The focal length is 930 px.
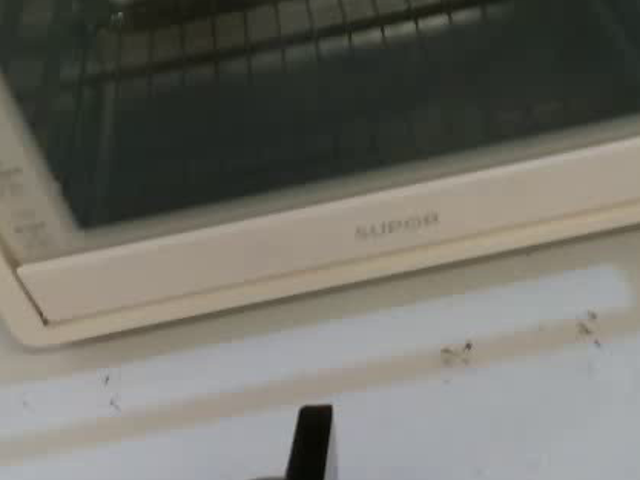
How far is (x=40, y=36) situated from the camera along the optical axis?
0.409 m

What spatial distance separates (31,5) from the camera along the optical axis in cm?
40.0

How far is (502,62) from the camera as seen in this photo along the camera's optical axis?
445 mm

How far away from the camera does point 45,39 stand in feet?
1.346

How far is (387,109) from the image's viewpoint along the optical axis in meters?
0.452

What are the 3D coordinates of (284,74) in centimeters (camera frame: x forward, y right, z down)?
(43.8, -1.6, -7.8)

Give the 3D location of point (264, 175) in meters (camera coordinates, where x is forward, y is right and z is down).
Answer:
(0.462, -0.027, -0.032)

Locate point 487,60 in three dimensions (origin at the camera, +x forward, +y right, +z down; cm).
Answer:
(44.4, 8.0, -8.6)

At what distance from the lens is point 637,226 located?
19.95 inches

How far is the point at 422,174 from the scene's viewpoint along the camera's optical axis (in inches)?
18.43

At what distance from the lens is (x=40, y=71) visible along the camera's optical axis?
418 mm

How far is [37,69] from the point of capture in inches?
16.43
